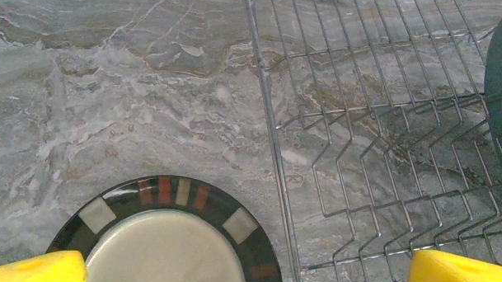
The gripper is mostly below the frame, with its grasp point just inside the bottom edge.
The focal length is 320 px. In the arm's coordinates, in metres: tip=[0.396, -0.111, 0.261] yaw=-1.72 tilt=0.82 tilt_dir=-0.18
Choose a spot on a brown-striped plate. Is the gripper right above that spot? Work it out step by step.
Brown-striped plate: pixel (160, 198)
Spot straight below the gripper: (239, 271)
Error right in the picture ≈ -0.079 m
Error up in the picture ≈ 0.069 m
Picture right, in the arm's axes = (cos(yaw), sin(yaw)) = (cos(-1.72), sin(-1.72)) = (-0.149, -0.989)
Picture up, in the arm's axes = (-sin(yaw), cos(yaw)) = (0.989, -0.149)
Move = error right × picture right + error up × picture up = -0.079 × (-0.149, -0.989) + 0.069 × (0.989, -0.149) = (0.080, 0.068) m
New position = tip + move = (0.396, -0.111) + (0.080, 0.068) = (0.476, -0.043) m
Distance to move = √(0.080² + 0.068²) = 0.105 m
Lined up (within 0.02 m)? 0.105 ≥ 0.02, so no
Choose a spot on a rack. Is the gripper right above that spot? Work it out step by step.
Rack: pixel (371, 39)
Spot straight below the gripper: (239, 271)
Error right in the picture ≈ 0.168 m
Error up in the picture ≈ 0.276 m
Picture right, in the arm's axes = (cos(yaw), sin(yaw)) = (cos(-1.72), sin(-1.72)) = (-0.149, -0.989)
Picture up, in the arm's axes = (-sin(yaw), cos(yaw)) = (0.989, -0.149)
Move = error right × picture right + error up × picture up = 0.168 × (-0.149, -0.989) + 0.276 × (0.989, -0.149) = (0.248, -0.207) m
New position = tip + move = (0.396, -0.111) + (0.248, -0.207) = (0.644, -0.318) m
Distance to move = √(0.248² + (-0.207)²) = 0.323 m
Lined up (within 0.02 m)? 0.323 ≥ 0.02, so no
